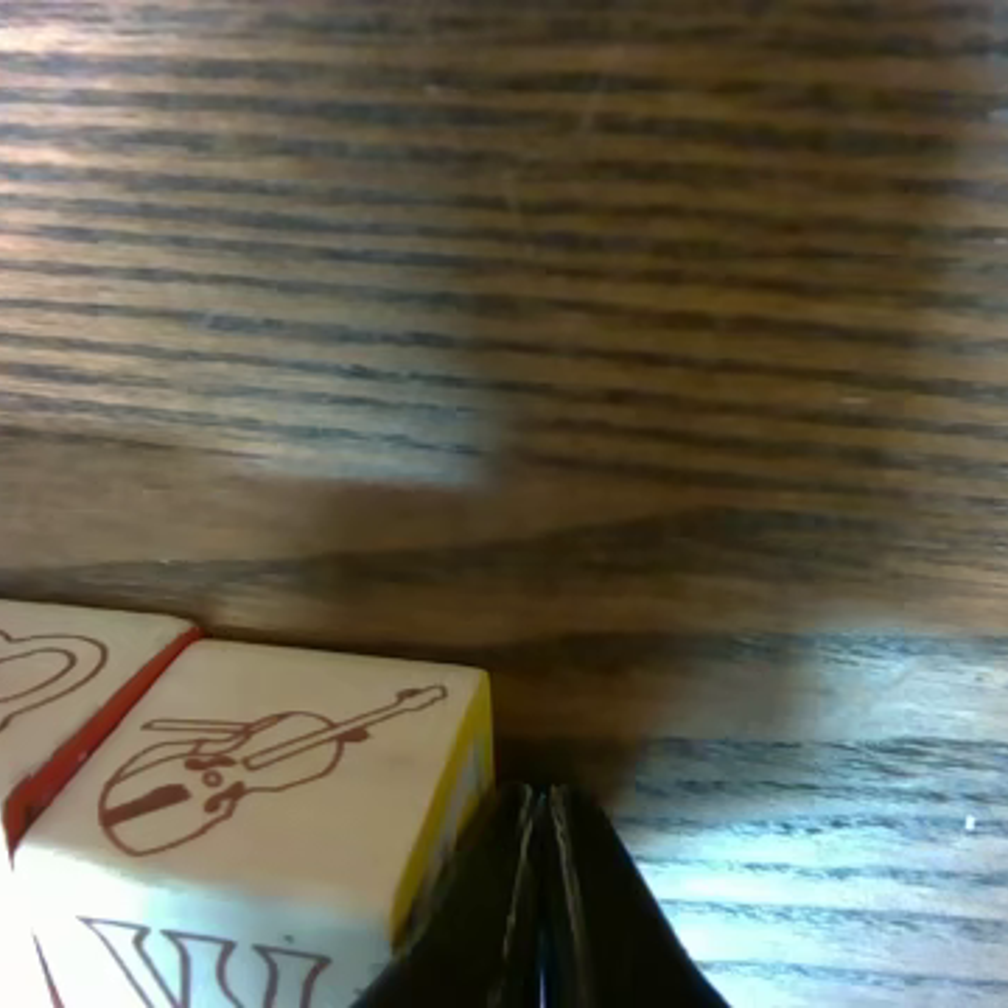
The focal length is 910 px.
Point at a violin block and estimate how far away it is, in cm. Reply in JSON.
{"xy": [231, 855], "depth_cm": 6.9}
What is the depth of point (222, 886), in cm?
6.7
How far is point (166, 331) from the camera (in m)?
0.079
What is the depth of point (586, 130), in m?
0.065
